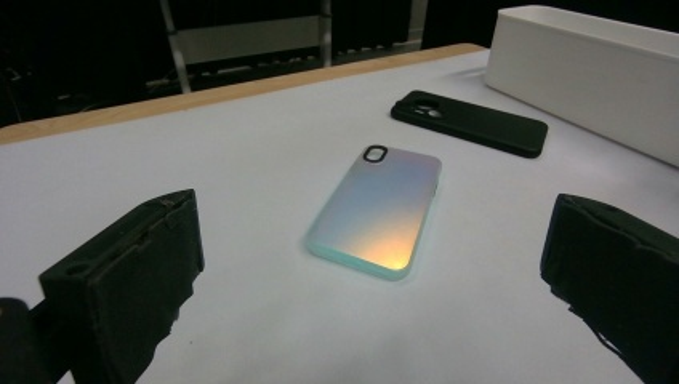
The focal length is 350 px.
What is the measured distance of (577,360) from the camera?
0.616 feet

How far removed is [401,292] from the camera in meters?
0.22

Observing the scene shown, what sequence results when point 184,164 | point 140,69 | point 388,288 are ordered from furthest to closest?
point 140,69, point 184,164, point 388,288

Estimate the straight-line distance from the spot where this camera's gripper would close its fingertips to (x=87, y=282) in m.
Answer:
0.08

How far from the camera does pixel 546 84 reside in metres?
0.41

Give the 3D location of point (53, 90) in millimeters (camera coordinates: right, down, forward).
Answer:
(-1359, -487, 1639)

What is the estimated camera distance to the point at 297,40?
1.78m

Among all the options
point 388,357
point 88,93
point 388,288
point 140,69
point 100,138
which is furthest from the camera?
point 88,93

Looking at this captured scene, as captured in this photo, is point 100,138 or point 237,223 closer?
point 237,223

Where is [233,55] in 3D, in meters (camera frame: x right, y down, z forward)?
(-0.514, -0.663, 1.669)

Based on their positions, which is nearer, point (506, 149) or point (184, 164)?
point (184, 164)

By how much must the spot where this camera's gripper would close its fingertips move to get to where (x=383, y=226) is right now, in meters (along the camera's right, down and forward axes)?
(0.023, 0.017, 0.142)

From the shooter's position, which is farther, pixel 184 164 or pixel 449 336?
pixel 184 164

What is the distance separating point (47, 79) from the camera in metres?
1.60

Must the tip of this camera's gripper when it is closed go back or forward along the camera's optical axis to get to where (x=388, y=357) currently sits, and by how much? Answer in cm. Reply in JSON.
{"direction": "forward", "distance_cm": 7.3}

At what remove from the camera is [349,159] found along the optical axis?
0.34 meters

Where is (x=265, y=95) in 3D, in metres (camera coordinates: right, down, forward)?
(-0.096, -0.125, 0.446)

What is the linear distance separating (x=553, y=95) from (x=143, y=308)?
0.47 m

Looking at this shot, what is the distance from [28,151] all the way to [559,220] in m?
0.43

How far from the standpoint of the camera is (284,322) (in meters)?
0.20

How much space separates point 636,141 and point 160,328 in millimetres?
456

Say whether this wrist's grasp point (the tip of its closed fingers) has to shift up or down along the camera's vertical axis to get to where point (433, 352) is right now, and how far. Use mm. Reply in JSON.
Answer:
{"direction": "down", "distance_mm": 80}

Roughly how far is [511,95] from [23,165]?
54.4 centimetres

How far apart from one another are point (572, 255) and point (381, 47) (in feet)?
9.05

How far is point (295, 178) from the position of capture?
0.31 m

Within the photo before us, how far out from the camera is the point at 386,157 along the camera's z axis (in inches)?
12.66

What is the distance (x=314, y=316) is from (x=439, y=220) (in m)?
0.13
